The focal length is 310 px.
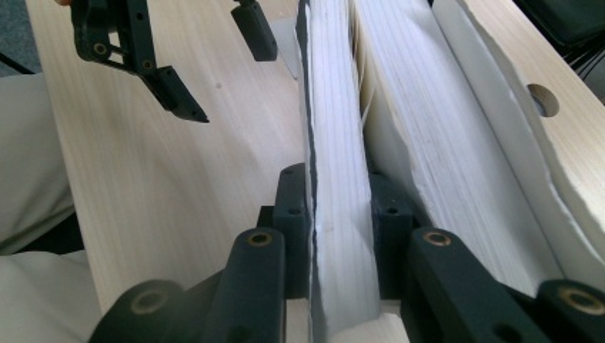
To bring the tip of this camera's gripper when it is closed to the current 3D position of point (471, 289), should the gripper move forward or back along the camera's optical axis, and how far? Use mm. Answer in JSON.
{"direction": "back", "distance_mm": 57}

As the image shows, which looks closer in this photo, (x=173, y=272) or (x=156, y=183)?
(x=173, y=272)

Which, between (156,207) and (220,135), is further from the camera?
(220,135)

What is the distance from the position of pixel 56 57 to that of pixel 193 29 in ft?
0.446

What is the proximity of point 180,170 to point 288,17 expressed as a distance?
0.737ft

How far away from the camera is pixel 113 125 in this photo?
0.943 ft

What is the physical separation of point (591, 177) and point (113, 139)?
1.676ft

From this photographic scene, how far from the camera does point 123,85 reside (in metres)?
0.304

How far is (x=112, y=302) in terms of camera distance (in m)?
0.238

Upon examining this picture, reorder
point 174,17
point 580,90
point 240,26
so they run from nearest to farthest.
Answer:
point 240,26
point 174,17
point 580,90

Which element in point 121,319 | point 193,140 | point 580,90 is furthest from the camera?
point 580,90

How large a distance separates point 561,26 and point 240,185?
86.8cm

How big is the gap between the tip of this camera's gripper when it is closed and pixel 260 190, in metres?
0.181

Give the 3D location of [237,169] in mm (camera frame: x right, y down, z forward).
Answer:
(-60, -3, 291)

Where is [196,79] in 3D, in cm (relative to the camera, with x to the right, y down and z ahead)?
(-10.9, -9.6, 31.9)

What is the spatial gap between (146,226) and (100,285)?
0.054 meters

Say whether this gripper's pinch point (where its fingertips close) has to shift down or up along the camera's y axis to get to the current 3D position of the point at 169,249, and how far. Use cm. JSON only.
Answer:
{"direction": "down", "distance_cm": 5.6}

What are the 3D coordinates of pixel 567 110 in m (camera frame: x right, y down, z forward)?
(0.333, -0.077, 0.385)

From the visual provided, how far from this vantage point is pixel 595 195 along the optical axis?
0.345 m

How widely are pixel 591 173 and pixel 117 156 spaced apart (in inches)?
19.91

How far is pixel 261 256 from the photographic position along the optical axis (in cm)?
6.5

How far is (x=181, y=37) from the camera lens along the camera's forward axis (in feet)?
1.101

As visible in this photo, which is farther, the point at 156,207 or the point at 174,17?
the point at 174,17

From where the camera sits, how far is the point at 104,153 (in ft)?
0.908

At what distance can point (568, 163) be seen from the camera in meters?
0.355

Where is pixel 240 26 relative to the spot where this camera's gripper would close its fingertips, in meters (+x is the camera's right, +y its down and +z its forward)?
(-0.053, -0.113, 0.109)

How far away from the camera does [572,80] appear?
0.407 meters
